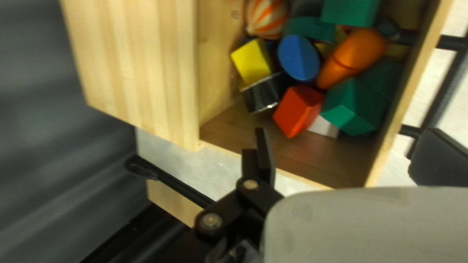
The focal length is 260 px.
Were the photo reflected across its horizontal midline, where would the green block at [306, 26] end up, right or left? Right
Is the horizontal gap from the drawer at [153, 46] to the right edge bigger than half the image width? Yes
